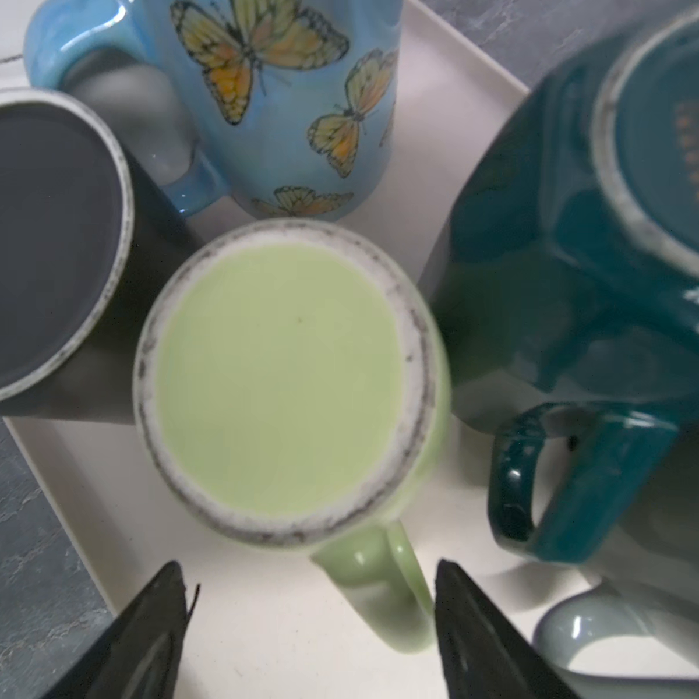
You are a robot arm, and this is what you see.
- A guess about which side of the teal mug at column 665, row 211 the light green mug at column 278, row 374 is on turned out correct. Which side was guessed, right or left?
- left
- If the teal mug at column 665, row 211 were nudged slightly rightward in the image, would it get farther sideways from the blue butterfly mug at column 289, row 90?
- yes
